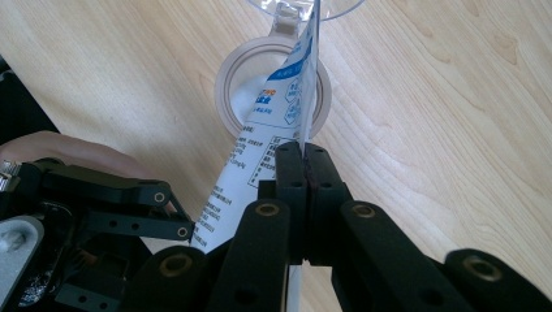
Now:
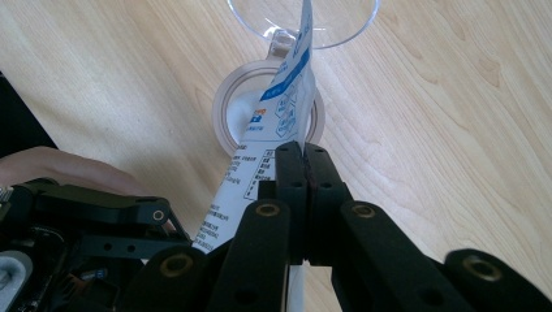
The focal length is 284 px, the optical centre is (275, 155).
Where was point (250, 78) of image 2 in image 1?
[252, 57]
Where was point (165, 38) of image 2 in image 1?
[168, 25]
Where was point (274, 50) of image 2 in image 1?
[276, 25]
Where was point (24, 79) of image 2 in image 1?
[29, 71]
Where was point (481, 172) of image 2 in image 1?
[498, 154]
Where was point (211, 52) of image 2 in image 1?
[214, 38]
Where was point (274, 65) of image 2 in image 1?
[277, 41]
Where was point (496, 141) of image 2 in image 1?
[515, 121]
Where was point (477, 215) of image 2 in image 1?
[495, 199]
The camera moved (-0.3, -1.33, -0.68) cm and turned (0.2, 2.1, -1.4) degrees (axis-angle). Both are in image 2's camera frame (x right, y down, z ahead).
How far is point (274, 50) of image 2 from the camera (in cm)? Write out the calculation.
Match in image 1: (276, 25)
Lens distortion: small
Without the rotation = (276, 25) rotated by (-0.2, -2.1, 1.4) degrees = (269, 26)
Parallax in y = 26 − 50 = -24 px
Pixels from centre = 26 − 155 = -129 px
Depth = (focal length × move down − pixels from centre × move ahead) / parallax = (284 × (-1.33) − (-129) × (-0.68)) / (-24) = (-377.72 − 87.72) / (-24) = -465.44 / (-24) = 19.4 cm
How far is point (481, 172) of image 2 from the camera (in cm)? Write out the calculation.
Match in image 1: (498, 154)
Lens distortion: small
Without the rotation = (498, 154) rotated by (-0.2, -2.1, 1.4) degrees = (482, 160)
Parallax in y = 160 − 172 = -12 px
Pixels from centre = 160 − 155 = 5 px
Depth = (focal length × move down − pixels from centre × move ahead) / parallax = (284 × (-1.33) − 5 × (-0.68)) / (-12) = (-377.72 − (-3.4)) / (-12) = -374.32 / (-12) = 31.2 cm
